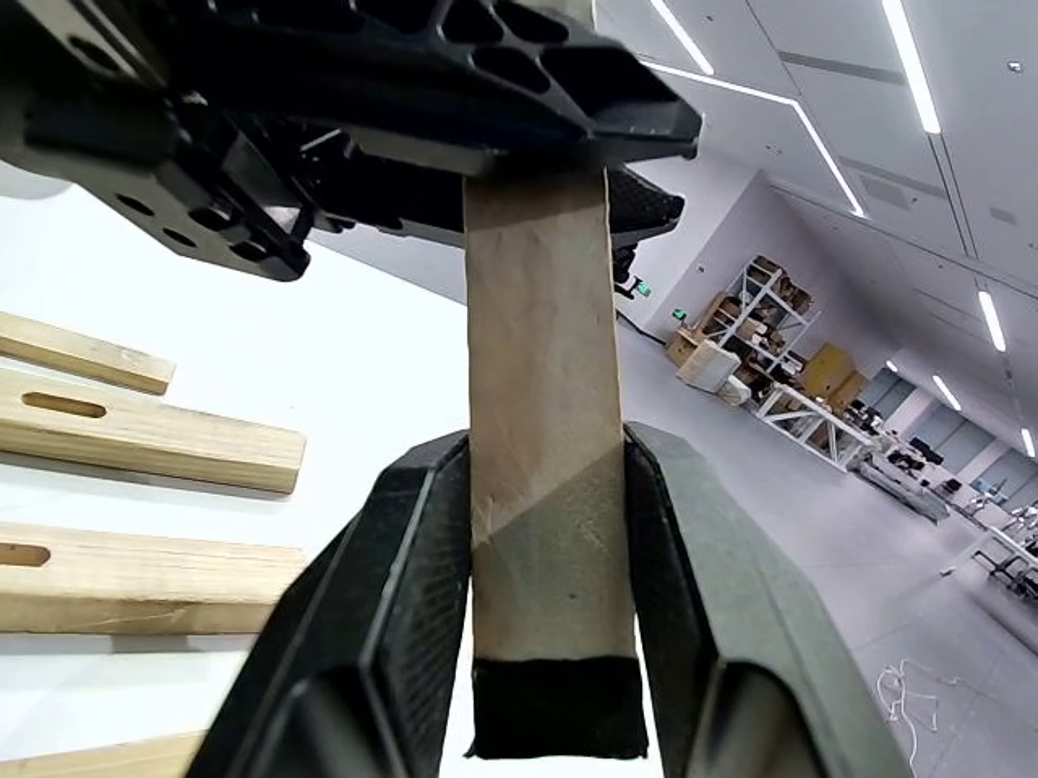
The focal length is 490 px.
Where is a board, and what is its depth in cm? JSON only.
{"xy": [70, 582], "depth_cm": 18.0}
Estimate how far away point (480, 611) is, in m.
0.086
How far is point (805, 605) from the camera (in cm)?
5.6
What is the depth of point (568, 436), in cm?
9.1
